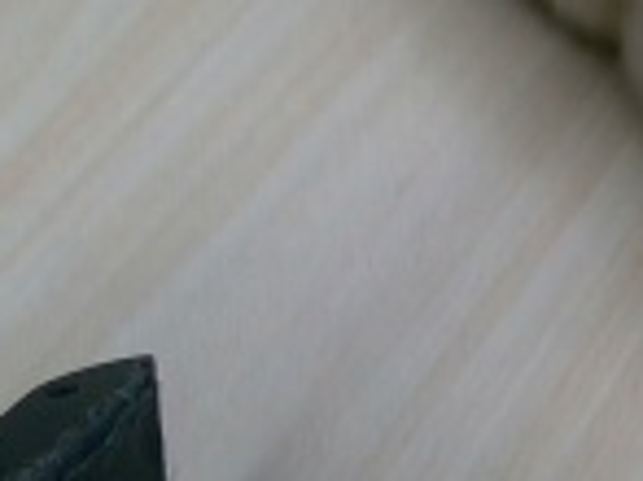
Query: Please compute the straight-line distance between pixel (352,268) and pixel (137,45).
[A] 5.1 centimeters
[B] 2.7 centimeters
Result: [A] 5.1 centimeters
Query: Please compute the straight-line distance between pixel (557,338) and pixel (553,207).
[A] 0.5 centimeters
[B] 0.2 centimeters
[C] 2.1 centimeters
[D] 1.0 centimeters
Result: [C] 2.1 centimeters
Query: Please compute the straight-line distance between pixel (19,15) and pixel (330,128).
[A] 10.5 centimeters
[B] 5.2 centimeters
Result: [B] 5.2 centimeters
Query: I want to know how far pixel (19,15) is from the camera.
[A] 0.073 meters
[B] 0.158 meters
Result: [B] 0.158 meters
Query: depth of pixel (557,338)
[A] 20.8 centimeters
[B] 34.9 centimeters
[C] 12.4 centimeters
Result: [C] 12.4 centimeters
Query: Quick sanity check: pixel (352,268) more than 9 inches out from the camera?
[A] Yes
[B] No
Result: [B] No
